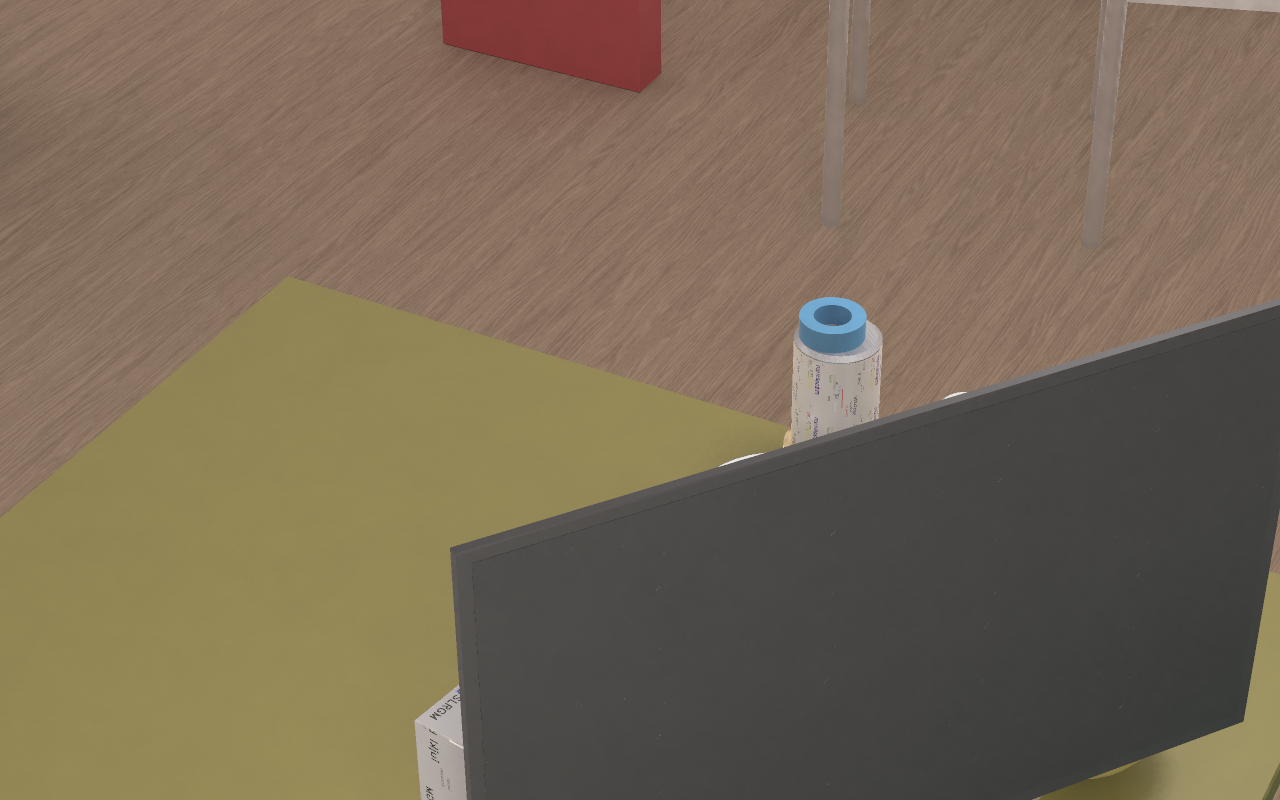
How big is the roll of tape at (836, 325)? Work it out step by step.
Actual size: about 5.4 cm
Opposite edges: (799, 325), (865, 325)
Apparent size = 865 - 799 = 66 px
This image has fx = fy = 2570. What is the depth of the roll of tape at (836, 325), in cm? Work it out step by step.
Distance from the camera = focal length * actual size / apparent size = 2570 * 5.4 / 66 = 210.3 cm
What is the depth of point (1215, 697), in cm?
176.8
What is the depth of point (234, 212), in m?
3.830
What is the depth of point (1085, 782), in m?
1.912
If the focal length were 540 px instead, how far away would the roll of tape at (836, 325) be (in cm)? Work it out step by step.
Distance from the camera = focal length * actual size / apparent size = 540 * 5.4 / 66 = 44.2 cm
